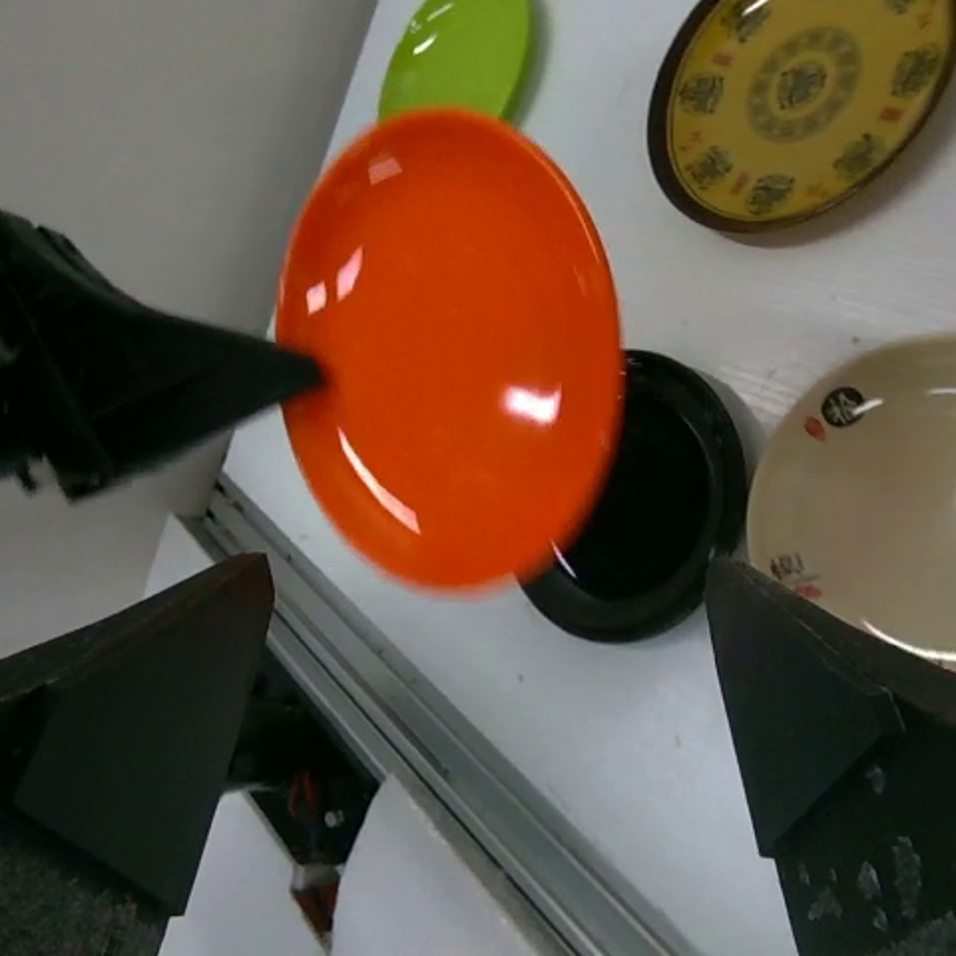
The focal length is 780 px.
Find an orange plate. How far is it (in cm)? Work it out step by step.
Pixel: (447, 283)
Edges: (430, 110), (469, 584)
Apparent size = √((469 − 430)² + (584 − 110)²) = 476 px
Actual size ≈ 14.1 cm
Depth = focal length × actual size ÷ apparent size = 780 × 14.1 ÷ 476 = 23.1 cm
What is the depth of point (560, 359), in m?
0.221
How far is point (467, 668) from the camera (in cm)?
47.6
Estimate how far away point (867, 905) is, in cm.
8.0
